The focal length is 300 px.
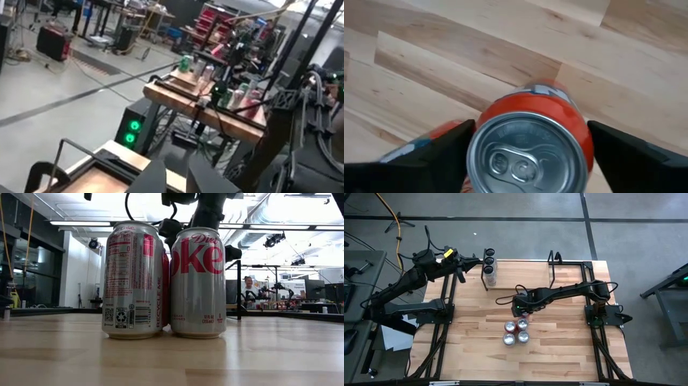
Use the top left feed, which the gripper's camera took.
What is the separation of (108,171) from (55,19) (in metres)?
5.570

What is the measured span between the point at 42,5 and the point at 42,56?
5.389ft

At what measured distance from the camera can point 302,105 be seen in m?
0.491

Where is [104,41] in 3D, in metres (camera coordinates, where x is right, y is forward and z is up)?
(-1.302, 5.775, 1.048)

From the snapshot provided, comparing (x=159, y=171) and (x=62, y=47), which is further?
(x=62, y=47)

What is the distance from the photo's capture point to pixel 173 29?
580.0cm

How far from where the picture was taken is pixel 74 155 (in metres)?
2.420

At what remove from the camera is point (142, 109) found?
7.946 ft

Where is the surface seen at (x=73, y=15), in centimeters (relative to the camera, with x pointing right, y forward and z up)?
(-189.9, 577.0, 156.0)

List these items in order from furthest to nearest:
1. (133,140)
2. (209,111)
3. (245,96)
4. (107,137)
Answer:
(107,137), (133,140), (245,96), (209,111)

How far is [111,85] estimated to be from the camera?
4451 millimetres

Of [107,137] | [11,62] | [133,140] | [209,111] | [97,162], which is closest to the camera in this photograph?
[97,162]

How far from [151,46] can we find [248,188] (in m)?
5.571

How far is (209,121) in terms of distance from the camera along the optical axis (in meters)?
1.800

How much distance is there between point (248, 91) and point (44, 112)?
6.428 feet

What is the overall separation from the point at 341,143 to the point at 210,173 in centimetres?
209.0

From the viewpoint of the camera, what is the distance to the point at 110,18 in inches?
236.45

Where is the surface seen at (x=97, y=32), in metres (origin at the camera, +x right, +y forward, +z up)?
(-1.460, 5.910, 1.256)

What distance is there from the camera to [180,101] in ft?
6.006

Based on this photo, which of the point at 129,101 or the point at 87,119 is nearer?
the point at 87,119

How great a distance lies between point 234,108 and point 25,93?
2293 mm

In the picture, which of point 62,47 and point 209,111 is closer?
point 209,111

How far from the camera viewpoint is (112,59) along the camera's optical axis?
551.2 centimetres
